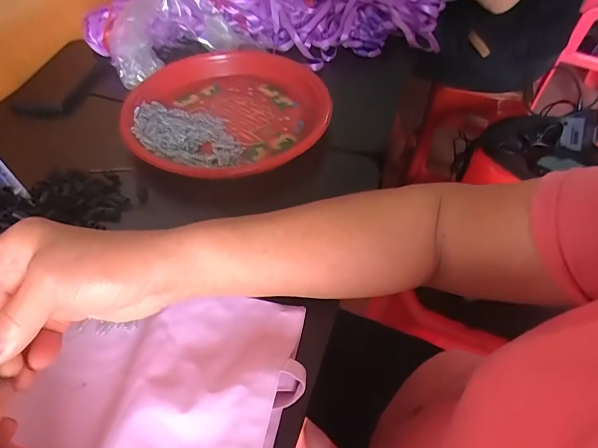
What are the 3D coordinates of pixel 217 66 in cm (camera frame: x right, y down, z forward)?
(-10.6, -20.6, 53.5)

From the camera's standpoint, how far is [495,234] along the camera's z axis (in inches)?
10.91

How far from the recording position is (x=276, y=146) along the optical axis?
46.7cm

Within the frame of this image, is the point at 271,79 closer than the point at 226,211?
No

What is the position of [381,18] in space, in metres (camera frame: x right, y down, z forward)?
(0.120, -0.300, 0.595)

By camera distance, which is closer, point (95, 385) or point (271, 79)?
point (95, 385)

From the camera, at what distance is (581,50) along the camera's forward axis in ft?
4.761

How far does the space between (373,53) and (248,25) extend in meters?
0.187

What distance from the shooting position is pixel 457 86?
1.079 meters

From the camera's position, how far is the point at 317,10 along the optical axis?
23.51 inches

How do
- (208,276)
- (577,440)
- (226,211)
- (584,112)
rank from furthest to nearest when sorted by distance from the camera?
(584,112) > (226,211) > (208,276) > (577,440)

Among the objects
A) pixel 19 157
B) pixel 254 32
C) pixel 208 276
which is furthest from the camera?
pixel 254 32

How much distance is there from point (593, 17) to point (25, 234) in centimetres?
176.2

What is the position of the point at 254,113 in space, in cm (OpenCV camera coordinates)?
(-5.5, -13.6, 50.1)

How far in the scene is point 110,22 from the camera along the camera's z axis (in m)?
0.529

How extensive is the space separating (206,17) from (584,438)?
60.0 centimetres

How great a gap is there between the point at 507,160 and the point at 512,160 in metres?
0.010

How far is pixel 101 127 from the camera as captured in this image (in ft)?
1.688

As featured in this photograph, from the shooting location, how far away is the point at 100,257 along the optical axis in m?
0.239

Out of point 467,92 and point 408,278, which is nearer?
point 408,278

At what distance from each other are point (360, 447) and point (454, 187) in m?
0.378

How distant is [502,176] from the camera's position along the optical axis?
0.912m

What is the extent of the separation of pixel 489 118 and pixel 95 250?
4.051 feet
